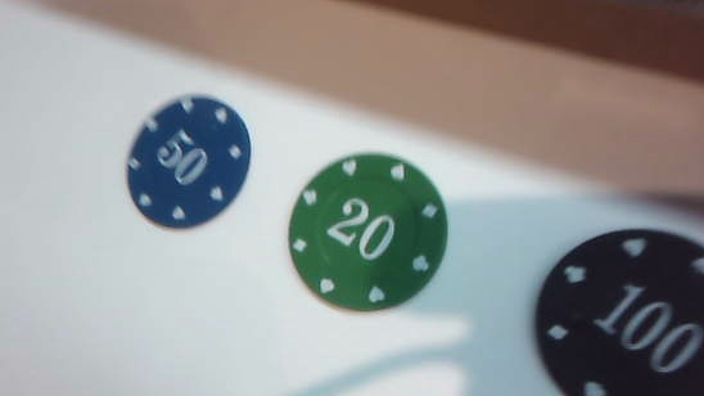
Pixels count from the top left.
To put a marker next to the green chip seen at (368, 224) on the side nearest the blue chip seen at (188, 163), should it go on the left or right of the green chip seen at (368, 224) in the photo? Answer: Left
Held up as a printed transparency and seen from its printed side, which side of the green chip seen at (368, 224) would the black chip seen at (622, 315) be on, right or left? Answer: Right
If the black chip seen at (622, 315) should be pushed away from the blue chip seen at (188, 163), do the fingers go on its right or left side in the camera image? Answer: Left
